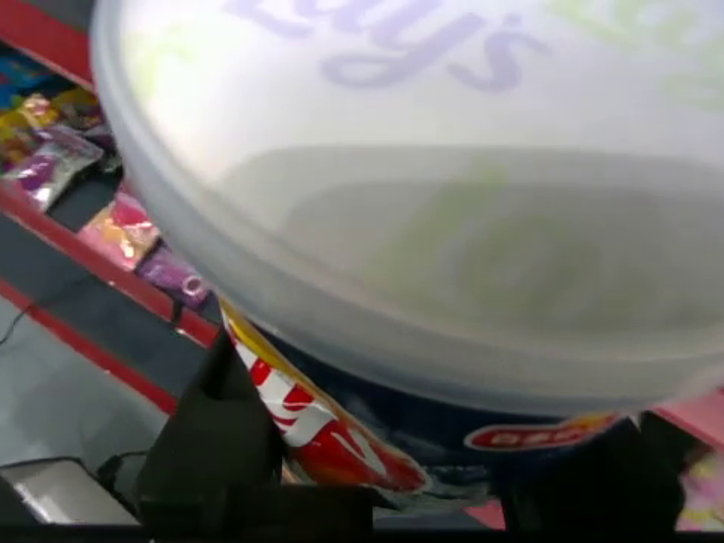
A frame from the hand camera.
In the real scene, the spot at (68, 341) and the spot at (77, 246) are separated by 42.4 centimetres, point to point.
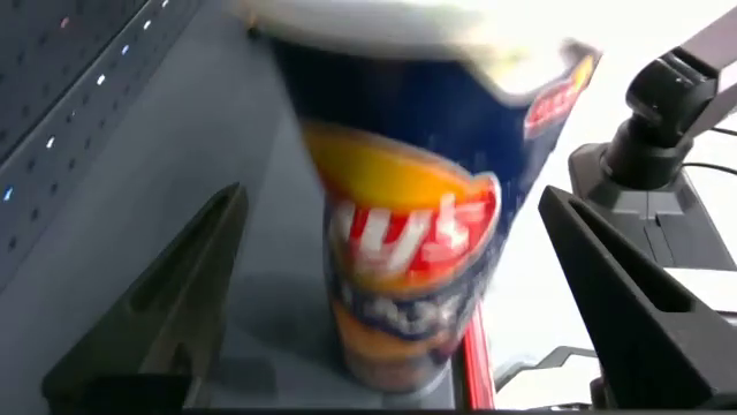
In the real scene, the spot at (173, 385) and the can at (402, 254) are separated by 6.3 centimetres, point to point.
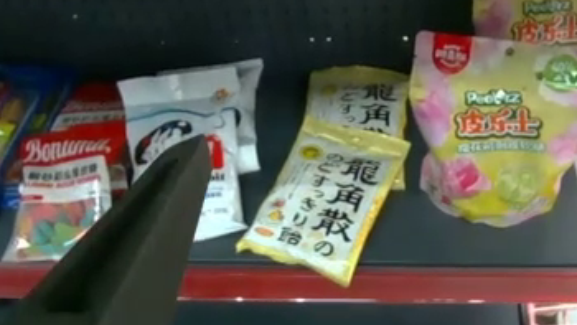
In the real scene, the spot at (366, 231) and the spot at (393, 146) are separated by 11.9 centimetres, point to point.
